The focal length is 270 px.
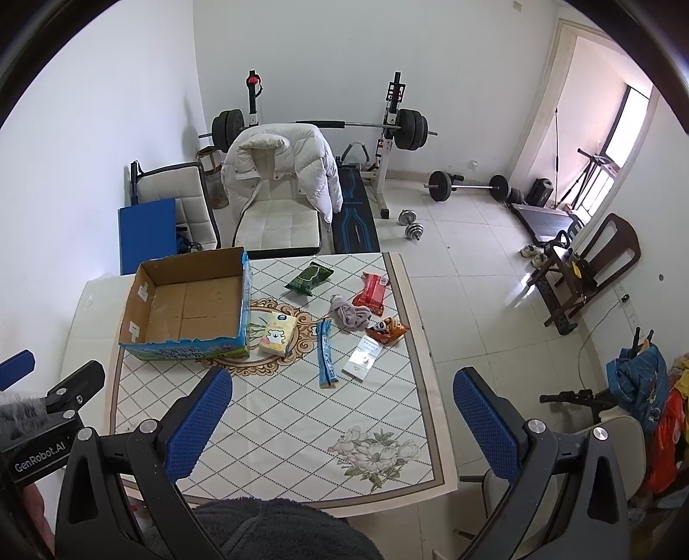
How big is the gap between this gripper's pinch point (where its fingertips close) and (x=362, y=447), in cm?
46.7

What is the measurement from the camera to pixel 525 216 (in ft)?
7.143

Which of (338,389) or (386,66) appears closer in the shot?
(338,389)

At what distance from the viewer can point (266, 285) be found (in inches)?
27.92

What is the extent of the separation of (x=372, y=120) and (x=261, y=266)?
5.889 feet

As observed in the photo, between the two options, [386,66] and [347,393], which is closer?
[347,393]

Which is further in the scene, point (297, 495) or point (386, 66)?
point (386, 66)

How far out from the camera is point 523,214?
7.171ft

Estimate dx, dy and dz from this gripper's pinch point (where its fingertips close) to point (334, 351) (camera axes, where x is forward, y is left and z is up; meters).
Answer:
(0.485, 0.022, -0.107)

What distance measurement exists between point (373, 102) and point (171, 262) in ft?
6.326

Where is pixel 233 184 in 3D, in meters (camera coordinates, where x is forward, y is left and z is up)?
(1.235, 0.581, 0.564)

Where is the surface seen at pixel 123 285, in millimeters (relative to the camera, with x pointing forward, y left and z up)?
(666, 739, 19)

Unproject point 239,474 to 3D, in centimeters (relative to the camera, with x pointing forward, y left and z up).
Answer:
(42.8, 21.9, -38.8)

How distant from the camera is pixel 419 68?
1446 millimetres

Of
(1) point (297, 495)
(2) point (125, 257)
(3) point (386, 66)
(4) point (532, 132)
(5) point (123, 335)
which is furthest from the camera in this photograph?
(4) point (532, 132)

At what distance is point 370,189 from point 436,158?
0.766m

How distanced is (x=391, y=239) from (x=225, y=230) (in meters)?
1.186

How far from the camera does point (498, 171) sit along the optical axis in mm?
2298

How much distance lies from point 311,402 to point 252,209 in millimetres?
1140

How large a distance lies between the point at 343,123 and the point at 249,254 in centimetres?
114.4

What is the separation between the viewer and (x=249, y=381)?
55.4 centimetres

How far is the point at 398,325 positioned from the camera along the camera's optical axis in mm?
605

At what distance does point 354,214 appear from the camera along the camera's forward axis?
175.5cm

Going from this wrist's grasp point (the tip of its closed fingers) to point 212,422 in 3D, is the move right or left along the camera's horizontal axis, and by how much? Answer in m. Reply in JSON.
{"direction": "left", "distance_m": 0.058}

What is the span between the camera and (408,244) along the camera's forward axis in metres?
1.853

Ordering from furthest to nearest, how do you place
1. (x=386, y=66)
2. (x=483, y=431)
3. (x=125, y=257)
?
(x=386, y=66)
(x=125, y=257)
(x=483, y=431)

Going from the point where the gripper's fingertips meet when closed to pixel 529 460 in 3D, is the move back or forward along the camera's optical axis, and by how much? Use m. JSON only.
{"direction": "back", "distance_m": 0.074}
